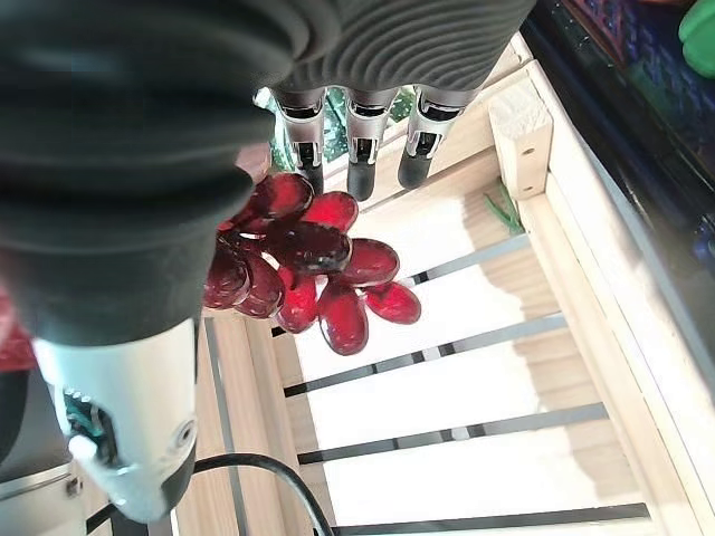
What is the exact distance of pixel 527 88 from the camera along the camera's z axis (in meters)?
0.194

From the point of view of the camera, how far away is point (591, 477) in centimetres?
26.2

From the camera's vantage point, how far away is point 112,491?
0.252ft

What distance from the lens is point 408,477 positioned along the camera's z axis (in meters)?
0.330

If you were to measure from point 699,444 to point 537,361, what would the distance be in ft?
0.401

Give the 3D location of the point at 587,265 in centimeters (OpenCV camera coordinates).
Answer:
(16.9, -1.2, 24.0)

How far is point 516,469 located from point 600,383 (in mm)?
95

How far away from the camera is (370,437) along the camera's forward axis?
352mm

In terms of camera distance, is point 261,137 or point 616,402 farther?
point 616,402

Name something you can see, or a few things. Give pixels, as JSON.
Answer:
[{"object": "grapes", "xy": [303, 262]}]

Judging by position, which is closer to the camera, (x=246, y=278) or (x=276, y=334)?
(x=246, y=278)

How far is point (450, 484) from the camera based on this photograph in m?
0.311

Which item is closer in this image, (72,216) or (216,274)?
(72,216)

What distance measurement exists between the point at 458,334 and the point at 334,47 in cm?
29.0

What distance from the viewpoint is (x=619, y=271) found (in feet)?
0.620

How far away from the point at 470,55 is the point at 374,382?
31.3 centimetres

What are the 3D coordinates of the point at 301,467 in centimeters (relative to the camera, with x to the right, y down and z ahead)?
(-4.2, 20.4, 38.9)

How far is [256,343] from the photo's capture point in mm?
404
